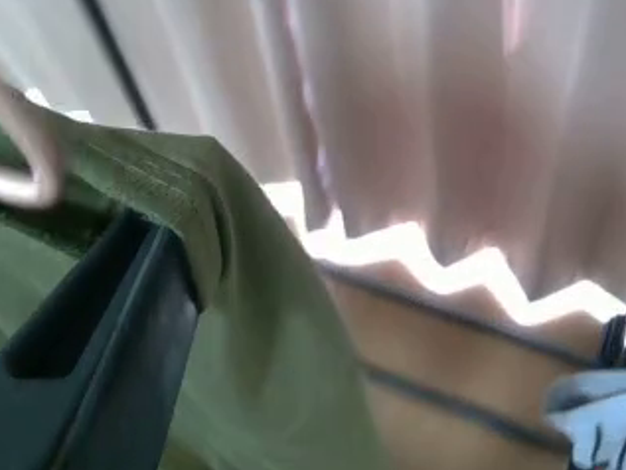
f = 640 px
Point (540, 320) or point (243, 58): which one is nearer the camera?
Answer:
point (243, 58)
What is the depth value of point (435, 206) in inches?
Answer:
44.0 inches
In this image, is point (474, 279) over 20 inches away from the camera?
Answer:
yep
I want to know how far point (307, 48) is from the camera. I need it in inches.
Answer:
36.2 inches
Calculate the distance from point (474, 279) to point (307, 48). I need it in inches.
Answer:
21.4 inches
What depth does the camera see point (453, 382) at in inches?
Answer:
43.4 inches
